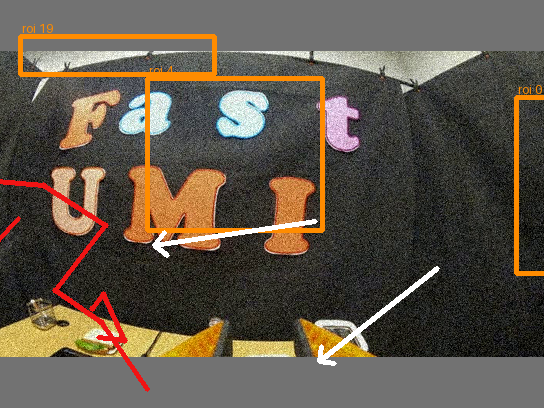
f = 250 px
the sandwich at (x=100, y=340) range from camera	47.5 centimeters
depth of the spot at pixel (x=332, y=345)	9.3 centimeters
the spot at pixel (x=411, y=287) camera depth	88.6 centimeters
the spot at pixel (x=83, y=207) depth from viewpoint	73.6 centimeters
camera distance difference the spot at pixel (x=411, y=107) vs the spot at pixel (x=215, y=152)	23.9 centimeters
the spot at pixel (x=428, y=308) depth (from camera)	75.3 centimeters
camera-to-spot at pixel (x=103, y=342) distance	46.7 centimeters
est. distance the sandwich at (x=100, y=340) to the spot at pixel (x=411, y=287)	116.1 centimeters
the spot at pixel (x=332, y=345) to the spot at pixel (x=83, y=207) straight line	97.7 centimeters
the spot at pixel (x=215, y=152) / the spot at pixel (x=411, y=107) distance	105.6 centimeters
